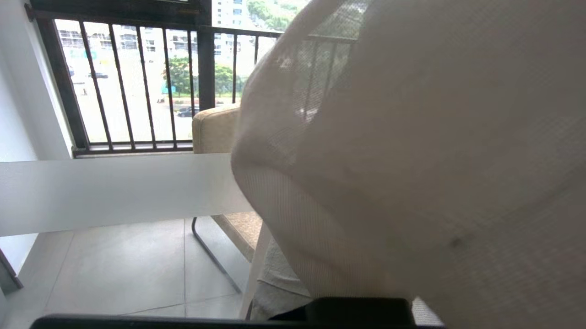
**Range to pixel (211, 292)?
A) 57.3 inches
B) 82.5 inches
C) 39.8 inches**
A

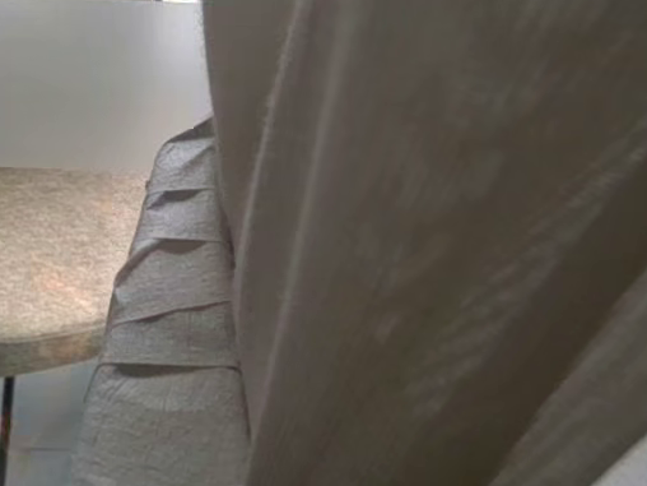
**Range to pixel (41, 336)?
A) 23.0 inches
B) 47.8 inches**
B

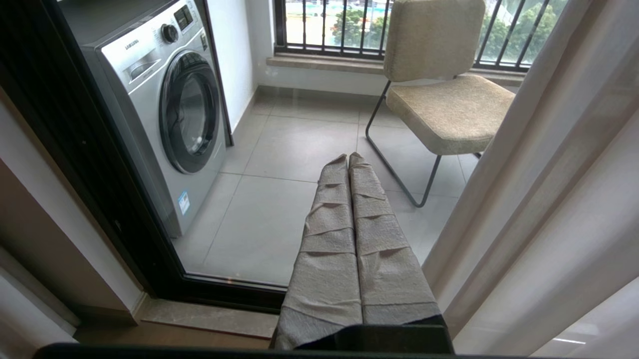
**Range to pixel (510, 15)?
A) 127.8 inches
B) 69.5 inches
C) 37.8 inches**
B

